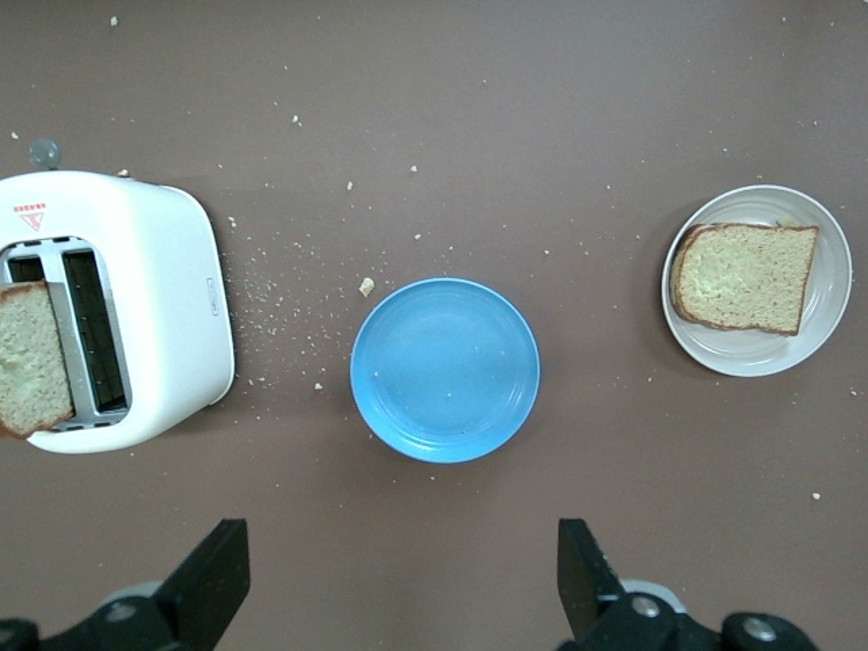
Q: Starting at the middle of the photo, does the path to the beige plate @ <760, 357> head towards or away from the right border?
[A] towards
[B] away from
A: A
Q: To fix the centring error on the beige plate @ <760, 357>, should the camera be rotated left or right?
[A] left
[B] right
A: B
